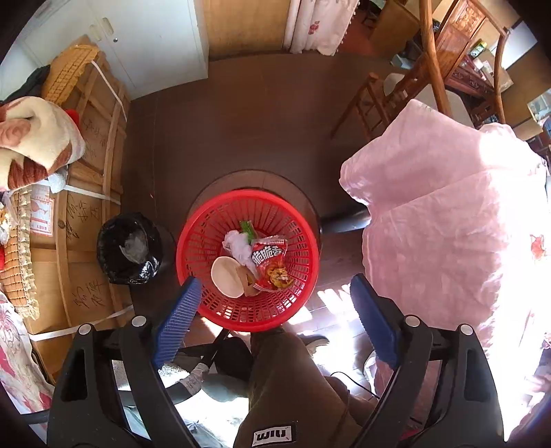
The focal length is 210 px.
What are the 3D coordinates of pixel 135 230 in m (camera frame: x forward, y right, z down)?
(0.704, -0.552, 0.042)

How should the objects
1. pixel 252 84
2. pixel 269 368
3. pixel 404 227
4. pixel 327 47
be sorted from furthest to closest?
1. pixel 327 47
2. pixel 252 84
3. pixel 269 368
4. pixel 404 227

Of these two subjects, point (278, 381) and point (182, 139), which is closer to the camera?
point (278, 381)

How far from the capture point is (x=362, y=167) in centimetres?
32.8

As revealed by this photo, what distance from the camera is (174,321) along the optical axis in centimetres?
7.6

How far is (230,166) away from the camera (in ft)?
3.047

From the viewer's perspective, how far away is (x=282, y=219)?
0.358 metres

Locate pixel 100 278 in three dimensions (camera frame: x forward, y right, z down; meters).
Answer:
(0.569, -0.657, 0.221)

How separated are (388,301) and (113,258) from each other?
0.852 metres

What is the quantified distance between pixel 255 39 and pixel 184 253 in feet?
4.978

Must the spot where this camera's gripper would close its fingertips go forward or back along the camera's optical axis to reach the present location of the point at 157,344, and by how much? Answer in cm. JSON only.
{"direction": "back", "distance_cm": 7.1}

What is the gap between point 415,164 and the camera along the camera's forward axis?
22.7 cm

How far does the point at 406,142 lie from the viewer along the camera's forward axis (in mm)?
232

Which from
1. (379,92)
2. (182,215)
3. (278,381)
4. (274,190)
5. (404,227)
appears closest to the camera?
(404,227)

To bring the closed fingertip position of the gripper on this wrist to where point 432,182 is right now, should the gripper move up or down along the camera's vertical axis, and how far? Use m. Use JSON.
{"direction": "up", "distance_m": 0.080}

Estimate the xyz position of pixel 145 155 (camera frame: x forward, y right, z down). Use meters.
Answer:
(0.882, -0.654, -0.325)

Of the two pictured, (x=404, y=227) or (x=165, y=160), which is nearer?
(x=404, y=227)

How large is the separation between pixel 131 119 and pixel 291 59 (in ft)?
3.522

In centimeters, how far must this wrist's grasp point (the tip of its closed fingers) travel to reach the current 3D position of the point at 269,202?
20.2

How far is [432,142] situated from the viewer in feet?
0.631

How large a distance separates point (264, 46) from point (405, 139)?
4.877ft

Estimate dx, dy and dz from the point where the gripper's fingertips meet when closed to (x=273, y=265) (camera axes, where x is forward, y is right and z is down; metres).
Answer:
(0.234, -0.004, 0.045)

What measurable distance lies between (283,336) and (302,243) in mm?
283

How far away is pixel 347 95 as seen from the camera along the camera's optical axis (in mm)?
1100

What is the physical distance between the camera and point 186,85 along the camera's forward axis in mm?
971

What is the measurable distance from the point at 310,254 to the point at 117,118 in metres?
1.111

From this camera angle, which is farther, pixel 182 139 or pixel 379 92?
pixel 182 139
